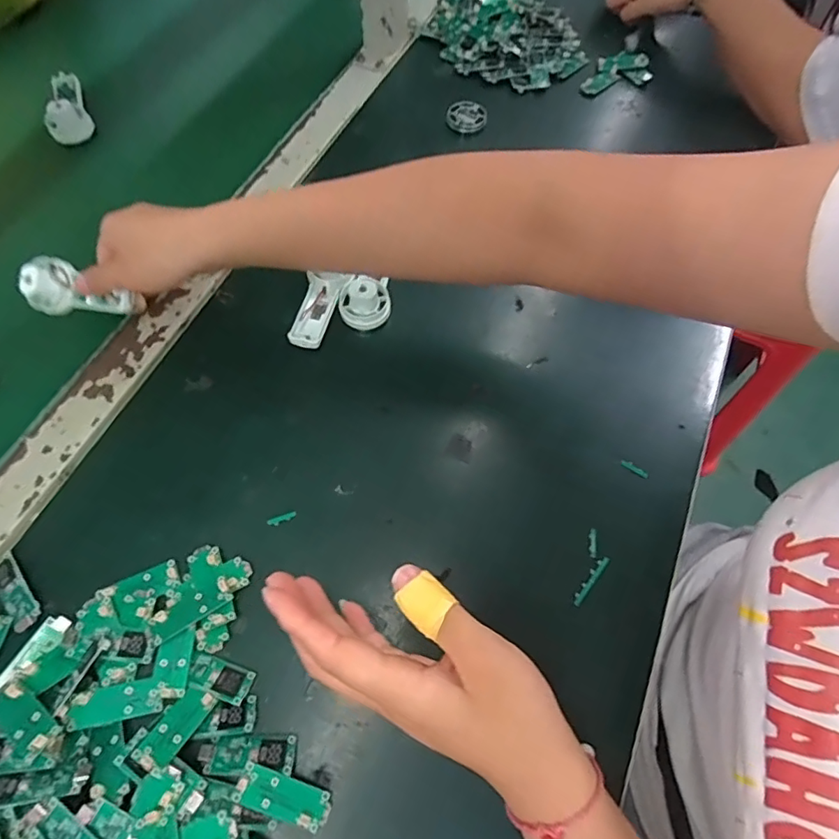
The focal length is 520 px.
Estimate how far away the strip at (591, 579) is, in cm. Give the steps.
Endpoints: (605, 557), (574, 606)
True span ≈ 3.8 cm
Span in pixels = √((605 - 574)² + (606 - 557)²) = 58 px
Depth = focal length × true span / span in pixels = 520 × 3.8 / 58 = 34.1 cm
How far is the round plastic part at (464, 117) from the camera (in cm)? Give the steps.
Endpoints: (445, 117), (487, 117)
True span ≈ 4.2 cm
Span in pixels = 487 - 445 = 42 px
Depth = focal length × true span / span in pixels = 520 × 4.2 / 42 = 52.0 cm
